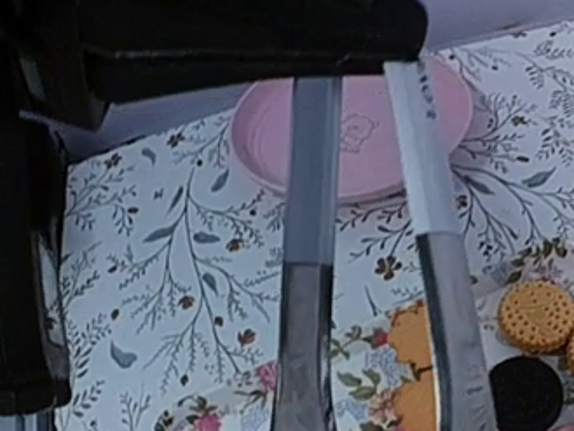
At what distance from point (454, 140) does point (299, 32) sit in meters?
0.327

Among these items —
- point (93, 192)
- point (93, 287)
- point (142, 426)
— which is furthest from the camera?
point (93, 192)

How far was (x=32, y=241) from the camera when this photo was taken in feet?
0.312

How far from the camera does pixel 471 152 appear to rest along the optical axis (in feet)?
1.473

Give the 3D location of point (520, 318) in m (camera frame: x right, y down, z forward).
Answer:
(0.137, 0.060, 0.328)

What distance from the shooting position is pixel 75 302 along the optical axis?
0.437 meters

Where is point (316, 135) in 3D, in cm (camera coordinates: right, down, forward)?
(0.8, -2.2, 16.5)

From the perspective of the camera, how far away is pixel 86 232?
0.487m

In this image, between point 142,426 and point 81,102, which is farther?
point 142,426

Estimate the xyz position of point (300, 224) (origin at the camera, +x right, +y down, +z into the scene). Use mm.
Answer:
(4, 2, 160)

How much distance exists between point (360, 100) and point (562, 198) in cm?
19.7

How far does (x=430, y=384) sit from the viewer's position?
0.311m

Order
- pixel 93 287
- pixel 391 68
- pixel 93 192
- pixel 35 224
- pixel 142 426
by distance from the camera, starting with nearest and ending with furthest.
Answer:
pixel 35 224 → pixel 391 68 → pixel 142 426 → pixel 93 287 → pixel 93 192

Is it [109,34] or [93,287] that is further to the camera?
[93,287]

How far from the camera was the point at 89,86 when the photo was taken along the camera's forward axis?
0.137 m

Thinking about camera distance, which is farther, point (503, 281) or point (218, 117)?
point (218, 117)

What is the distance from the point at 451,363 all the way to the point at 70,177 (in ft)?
1.629

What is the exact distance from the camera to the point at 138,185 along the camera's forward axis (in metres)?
0.513

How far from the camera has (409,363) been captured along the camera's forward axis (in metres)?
0.325

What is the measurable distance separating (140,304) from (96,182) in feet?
0.528

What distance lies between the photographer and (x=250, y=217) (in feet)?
1.491

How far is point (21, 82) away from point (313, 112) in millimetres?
79

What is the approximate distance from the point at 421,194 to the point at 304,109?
49mm
